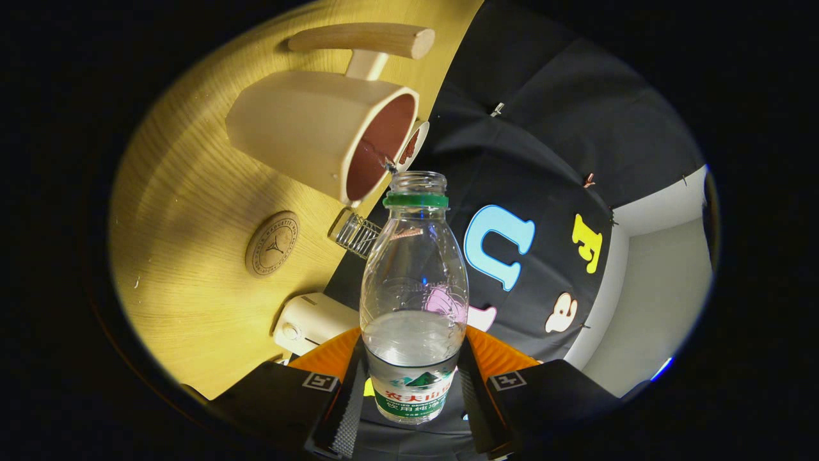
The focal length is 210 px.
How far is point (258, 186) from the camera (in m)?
0.121
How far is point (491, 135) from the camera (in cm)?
84.9
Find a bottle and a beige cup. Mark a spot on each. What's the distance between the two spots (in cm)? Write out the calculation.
Bottle: at (413, 308), depth ≈ 9.2 cm
Beige cup: at (320, 123), depth ≈ 5.3 cm
Offset across the image ≈ 8.5 cm
Depth offset = 9.2 − 5.3 = 3.9 cm
Total distance = √(offset across the image² + depth offset²) = √(8.5² + 3.9²) = 9.4 cm
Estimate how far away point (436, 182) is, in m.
0.099
